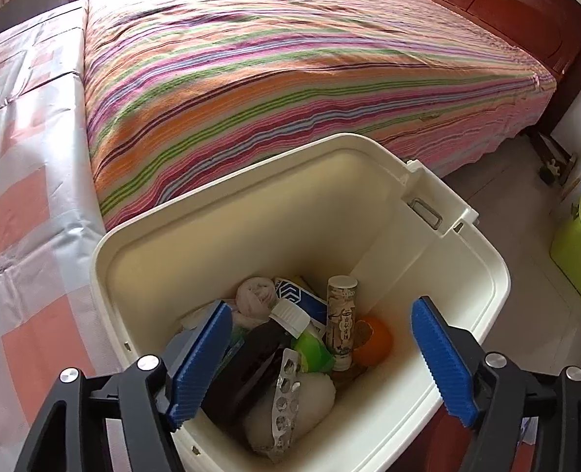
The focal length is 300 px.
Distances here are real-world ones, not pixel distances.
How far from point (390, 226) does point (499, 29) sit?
1.925 meters

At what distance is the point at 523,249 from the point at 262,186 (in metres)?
1.113

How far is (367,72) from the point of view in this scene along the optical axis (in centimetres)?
32.8

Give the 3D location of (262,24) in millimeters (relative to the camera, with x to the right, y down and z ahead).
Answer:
(-47, -290, 339)

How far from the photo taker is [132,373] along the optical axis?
2.75 inches

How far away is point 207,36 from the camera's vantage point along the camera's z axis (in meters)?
0.303

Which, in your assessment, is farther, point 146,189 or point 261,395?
point 146,189

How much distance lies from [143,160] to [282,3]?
454 millimetres

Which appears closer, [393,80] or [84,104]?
[84,104]

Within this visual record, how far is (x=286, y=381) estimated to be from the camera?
20.7 cm

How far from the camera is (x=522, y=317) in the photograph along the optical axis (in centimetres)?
71.1

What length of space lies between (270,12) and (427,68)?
27.7cm

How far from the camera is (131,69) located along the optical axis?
0.821 ft

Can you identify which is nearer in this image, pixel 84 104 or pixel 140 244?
pixel 140 244

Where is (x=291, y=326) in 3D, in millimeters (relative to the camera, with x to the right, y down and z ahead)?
(0, 71, 228)

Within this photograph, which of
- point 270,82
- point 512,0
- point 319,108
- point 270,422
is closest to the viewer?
point 270,422

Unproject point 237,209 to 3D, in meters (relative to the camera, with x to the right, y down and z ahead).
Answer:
(-0.033, -0.016, 0.184)

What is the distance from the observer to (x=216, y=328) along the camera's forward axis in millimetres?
102

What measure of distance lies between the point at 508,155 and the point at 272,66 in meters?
1.515

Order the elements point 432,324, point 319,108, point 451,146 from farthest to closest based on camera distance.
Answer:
point 451,146
point 319,108
point 432,324

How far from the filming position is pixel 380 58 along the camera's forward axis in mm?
349

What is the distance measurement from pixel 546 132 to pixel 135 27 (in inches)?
83.11

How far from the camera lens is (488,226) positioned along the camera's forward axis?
2.953 ft
